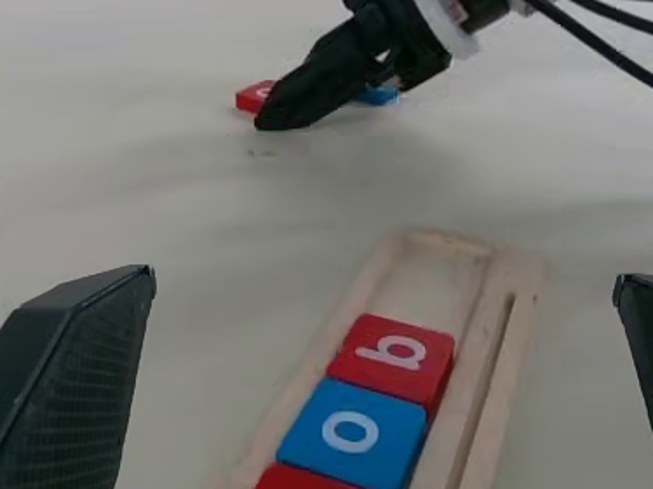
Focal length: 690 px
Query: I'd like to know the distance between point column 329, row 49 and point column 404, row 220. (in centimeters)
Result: 10.3
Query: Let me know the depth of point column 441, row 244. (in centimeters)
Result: 27.0
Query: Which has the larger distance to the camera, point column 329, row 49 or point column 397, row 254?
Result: point column 329, row 49
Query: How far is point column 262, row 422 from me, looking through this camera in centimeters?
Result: 20.3
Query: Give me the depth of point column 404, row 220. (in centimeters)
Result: 29.8
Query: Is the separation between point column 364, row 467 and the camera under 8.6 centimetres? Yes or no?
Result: No
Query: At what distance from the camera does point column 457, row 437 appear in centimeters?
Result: 18.8
